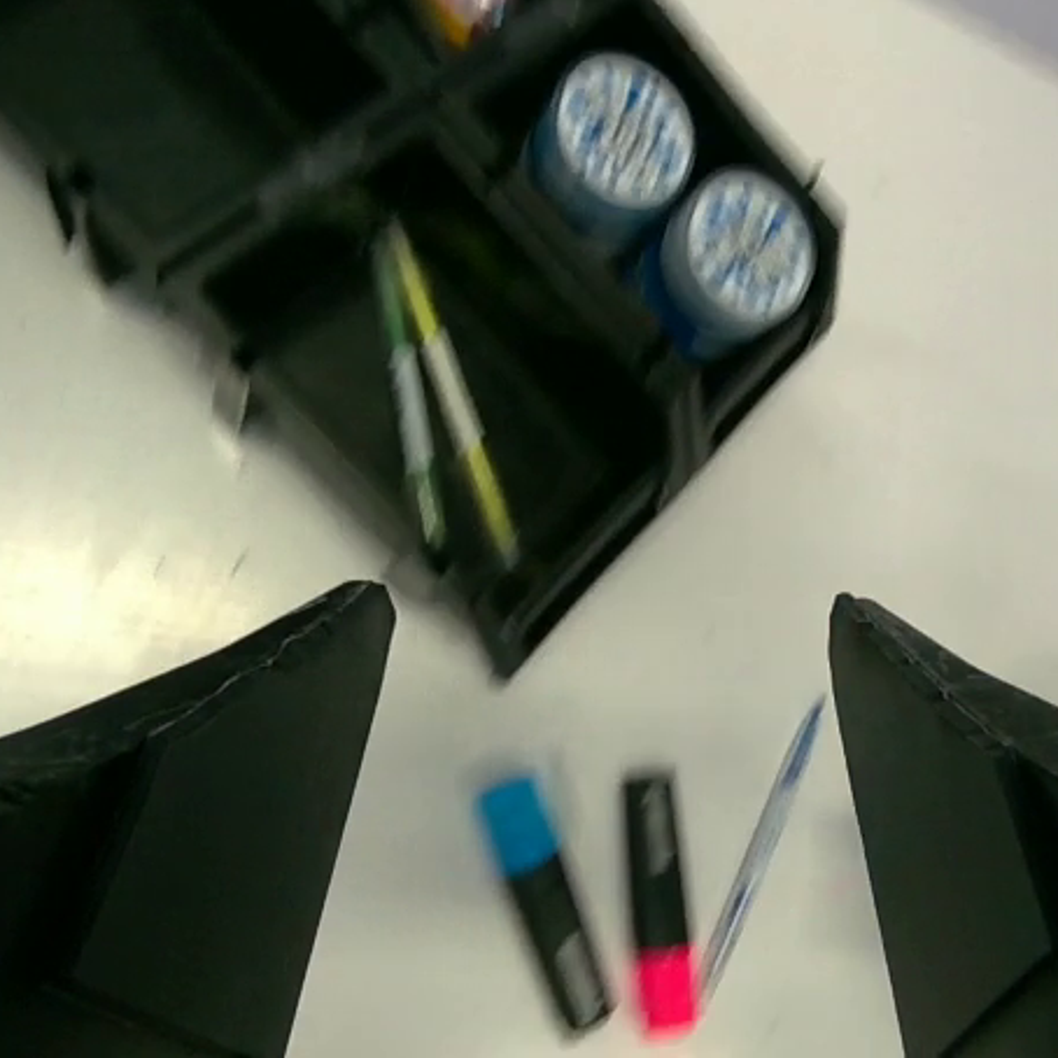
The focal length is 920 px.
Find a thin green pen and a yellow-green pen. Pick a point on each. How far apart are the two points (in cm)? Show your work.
Thin green pen: at (415, 429), depth ≈ 37.6 cm
Yellow-green pen: at (457, 404), depth ≈ 38.4 cm
Difference in the image plane ≈ 1.9 cm
Depth difference = 38.4 − 37.6 = 0.8 cm
Total distance = √(difference in the image plane² + depth difference²) = √(1.9² + 0.8²) = 2.1 cm
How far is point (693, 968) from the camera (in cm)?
38.9
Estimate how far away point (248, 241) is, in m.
0.292
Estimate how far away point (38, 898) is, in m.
0.065
